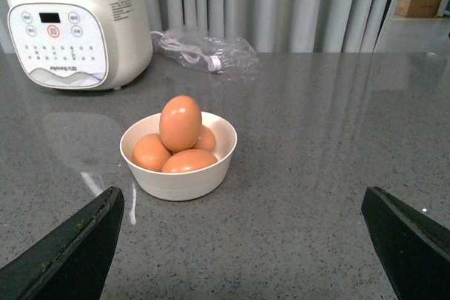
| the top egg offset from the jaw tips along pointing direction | 173 mm. |
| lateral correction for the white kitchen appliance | Left by 205 mm. |
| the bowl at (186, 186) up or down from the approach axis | Down. |
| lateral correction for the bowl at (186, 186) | Left by 33 mm. |
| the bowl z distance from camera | 263 mm. |
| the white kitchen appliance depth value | 422 mm. |
